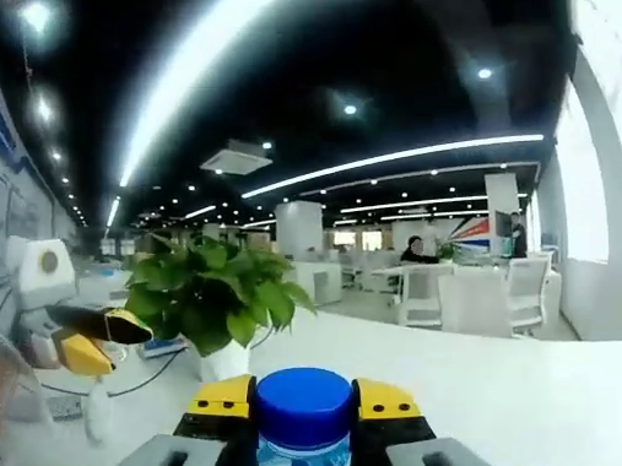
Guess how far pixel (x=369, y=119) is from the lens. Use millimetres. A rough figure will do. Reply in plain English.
Pixel (x=369, y=119) sits 3037 mm from the camera.
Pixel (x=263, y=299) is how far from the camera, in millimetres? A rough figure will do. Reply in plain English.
Seen from the camera, pixel (x=263, y=299) lies at a depth of 423 mm.
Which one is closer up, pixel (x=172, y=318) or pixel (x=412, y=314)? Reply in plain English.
Of pixel (x=172, y=318) and pixel (x=412, y=314), nearest the camera position is pixel (x=172, y=318).
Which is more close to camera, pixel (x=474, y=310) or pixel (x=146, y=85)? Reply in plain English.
Of pixel (x=474, y=310) and pixel (x=146, y=85), nearest the camera position is pixel (x=474, y=310).
